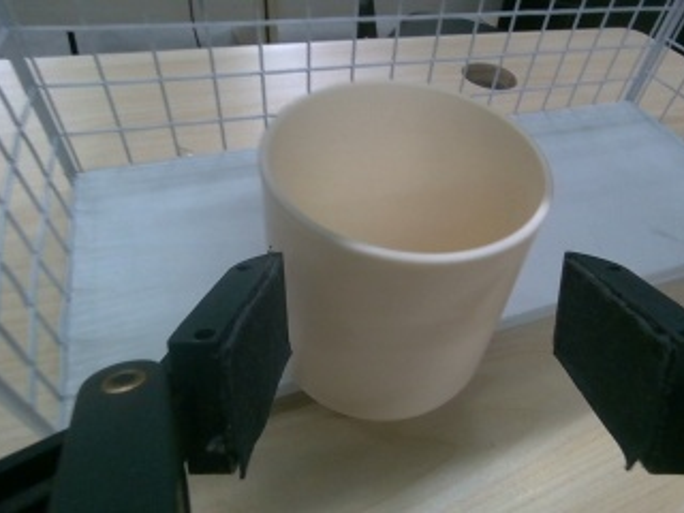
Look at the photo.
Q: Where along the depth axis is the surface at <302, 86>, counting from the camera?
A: 13.9 inches
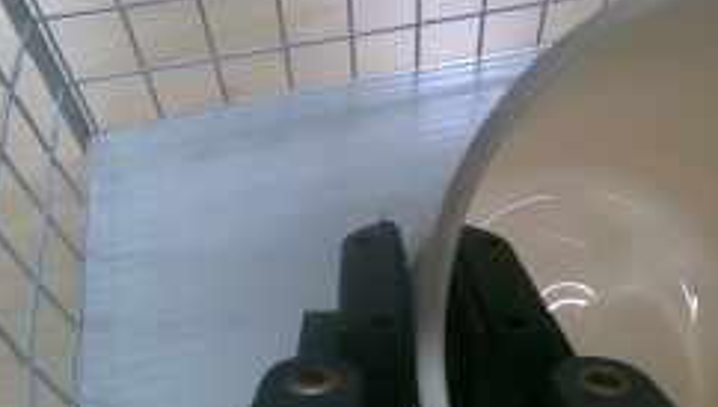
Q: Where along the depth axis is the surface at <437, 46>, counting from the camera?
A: 10.9 inches
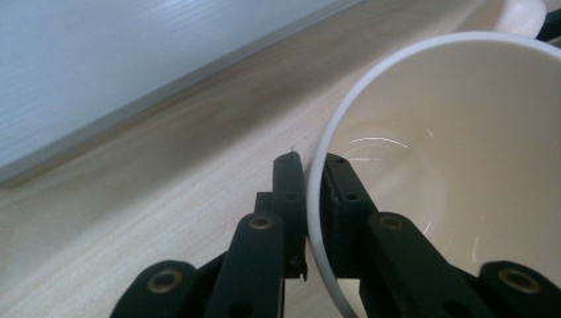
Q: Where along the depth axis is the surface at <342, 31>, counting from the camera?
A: 8.5 inches
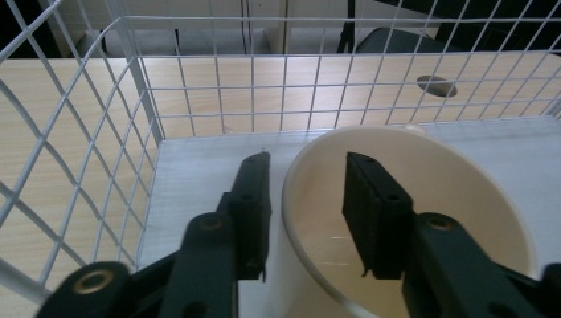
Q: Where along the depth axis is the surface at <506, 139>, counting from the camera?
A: 10.6 inches
